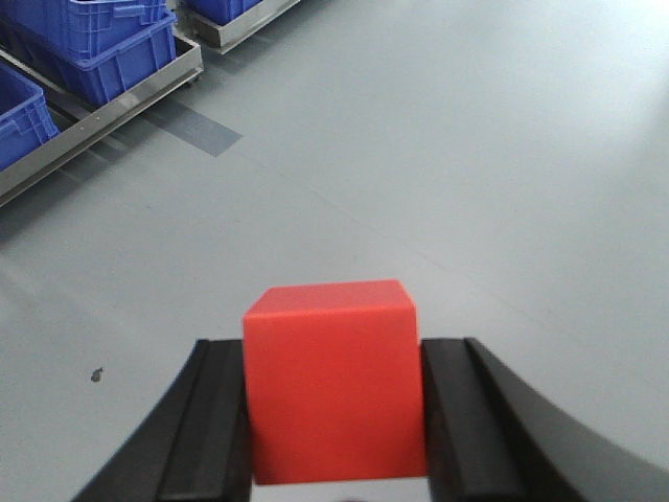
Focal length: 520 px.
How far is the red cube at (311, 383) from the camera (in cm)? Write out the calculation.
Actual size ≈ 3.7 cm
Edges: (245, 388), (421, 376)
Size in pixels = √((421 - 245)² + (388 - 376)²) = 176 px
Distance = focal length × actual size / size in pixels = 520 × 3.7 / 176 = 10.9 cm
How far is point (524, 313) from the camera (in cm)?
130.1
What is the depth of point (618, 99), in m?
1.89
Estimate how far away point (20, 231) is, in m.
1.53
